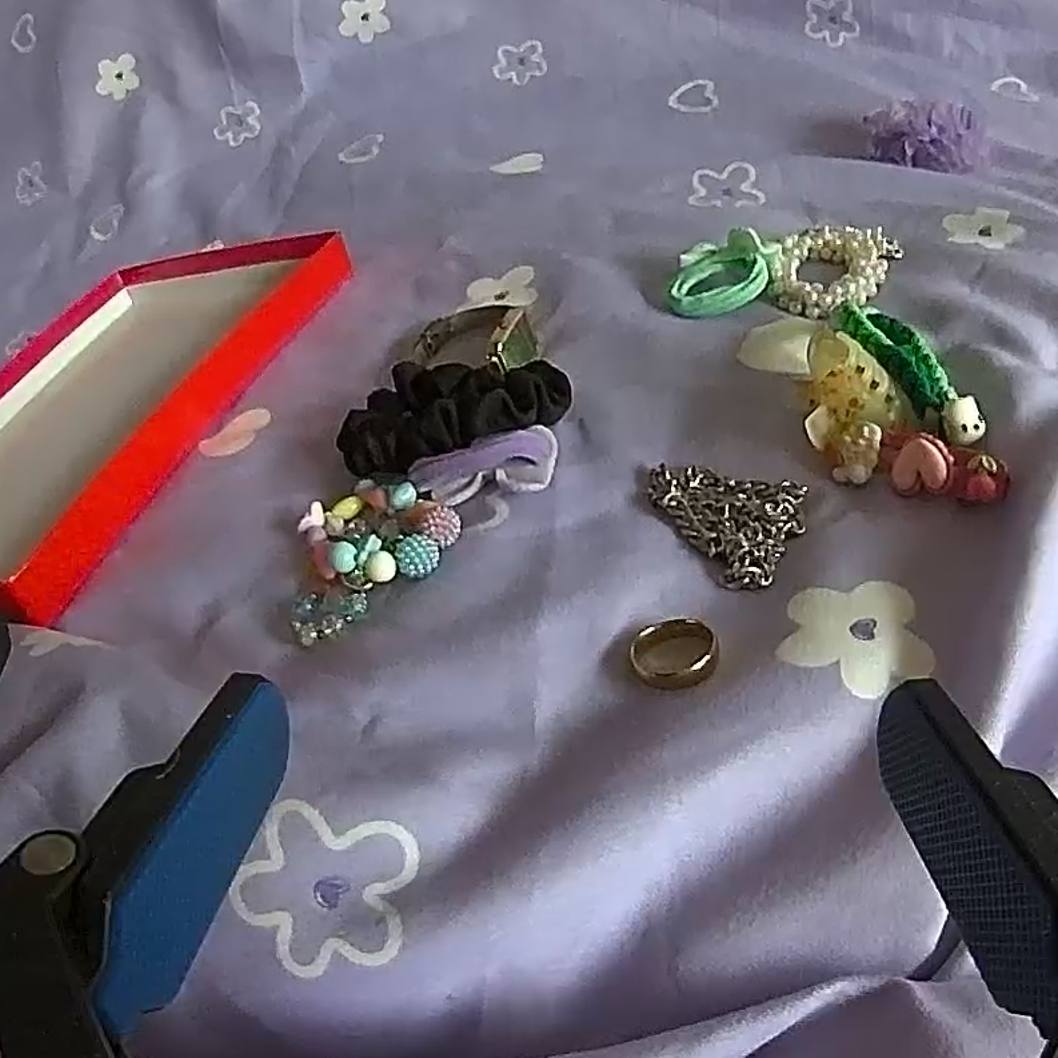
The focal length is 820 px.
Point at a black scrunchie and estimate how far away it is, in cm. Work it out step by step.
Position in the image: (447, 403)
Opposite edges: (335, 440), (559, 368)
Size in pixels = √((559 - 335)² + (440 - 368)²) = 235 px
True size ≈ 8.9 cm
Depth = focal length · true size / size in pixels = 820 · 8.9 / 235 = 31.1 cm
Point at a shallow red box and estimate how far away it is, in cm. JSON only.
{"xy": [187, 396], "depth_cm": 34.7}
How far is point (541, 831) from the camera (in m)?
0.17
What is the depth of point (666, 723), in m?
0.19
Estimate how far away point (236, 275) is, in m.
0.50
